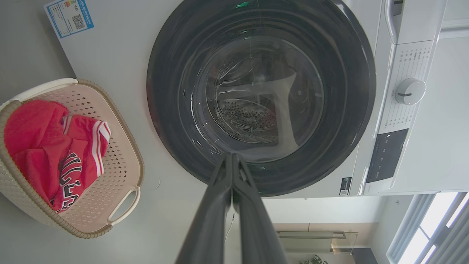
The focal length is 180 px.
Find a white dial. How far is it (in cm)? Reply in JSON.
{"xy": [411, 90], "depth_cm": 34.4}
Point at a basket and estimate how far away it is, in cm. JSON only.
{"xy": [85, 220], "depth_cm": 37.1}
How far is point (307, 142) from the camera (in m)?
0.407
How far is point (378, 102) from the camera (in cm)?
36.9
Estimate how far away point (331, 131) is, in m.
0.371
